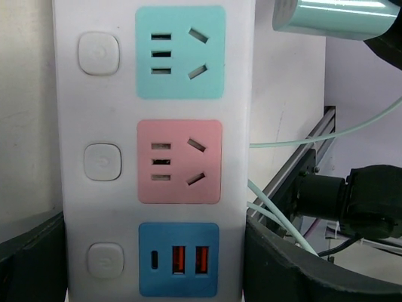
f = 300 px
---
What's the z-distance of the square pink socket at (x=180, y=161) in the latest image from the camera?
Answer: 11.5 cm
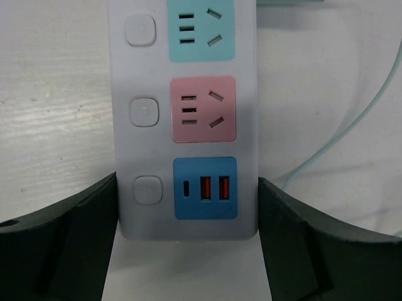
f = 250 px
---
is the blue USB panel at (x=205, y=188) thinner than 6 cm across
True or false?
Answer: true
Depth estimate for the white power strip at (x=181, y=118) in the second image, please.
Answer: 13.0 cm
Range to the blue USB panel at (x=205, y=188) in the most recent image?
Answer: 13.3 cm
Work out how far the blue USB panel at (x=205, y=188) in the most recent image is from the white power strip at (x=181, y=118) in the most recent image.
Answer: 3.9 cm
